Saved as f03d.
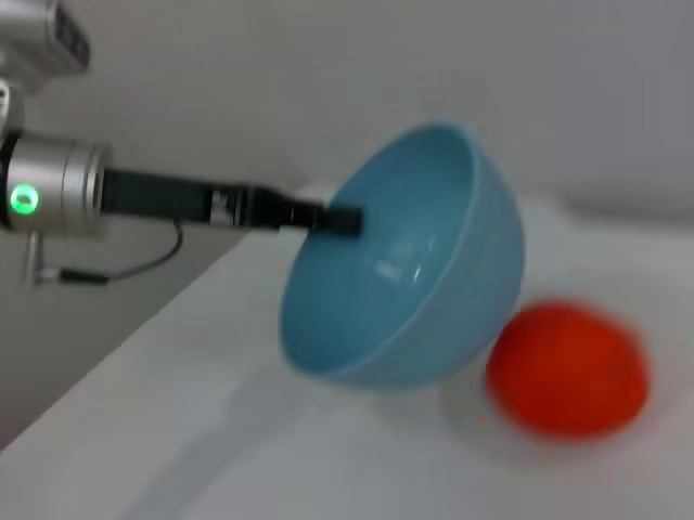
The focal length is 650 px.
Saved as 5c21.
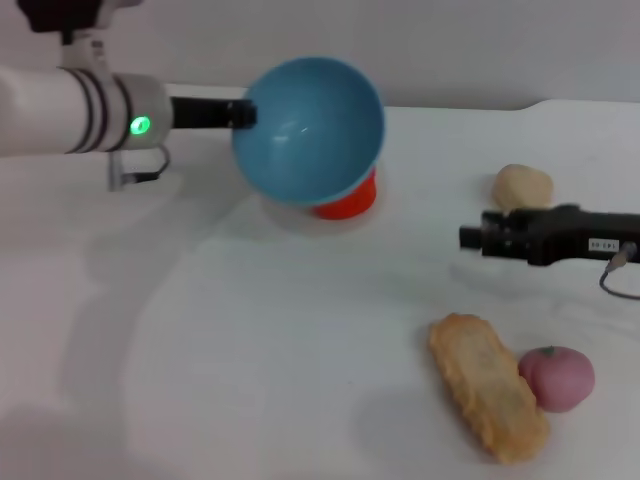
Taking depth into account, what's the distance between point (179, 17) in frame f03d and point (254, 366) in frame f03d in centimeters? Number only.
40.9
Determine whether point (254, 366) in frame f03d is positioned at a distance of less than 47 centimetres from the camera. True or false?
false
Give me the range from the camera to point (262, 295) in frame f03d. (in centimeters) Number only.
70.7
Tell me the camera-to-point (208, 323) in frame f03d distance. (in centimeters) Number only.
70.8
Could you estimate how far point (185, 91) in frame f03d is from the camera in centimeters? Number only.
84.1
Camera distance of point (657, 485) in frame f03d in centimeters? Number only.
33.6
